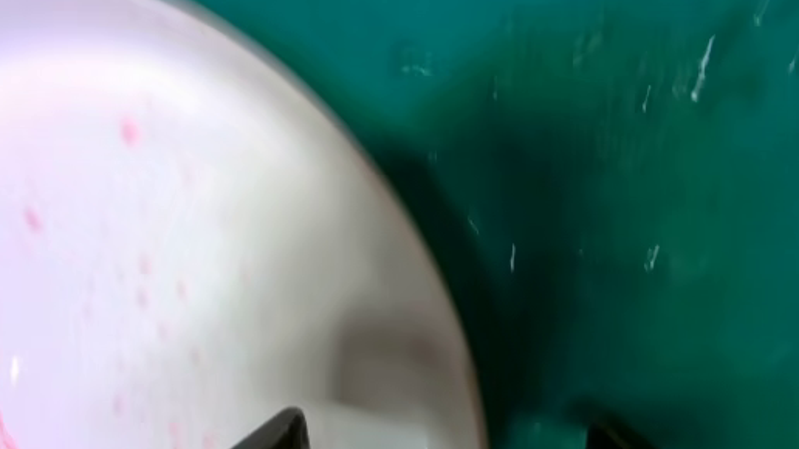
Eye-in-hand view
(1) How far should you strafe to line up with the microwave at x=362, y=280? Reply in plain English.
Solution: This photo doesn't show any microwave.
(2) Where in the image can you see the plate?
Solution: x=140, y=209
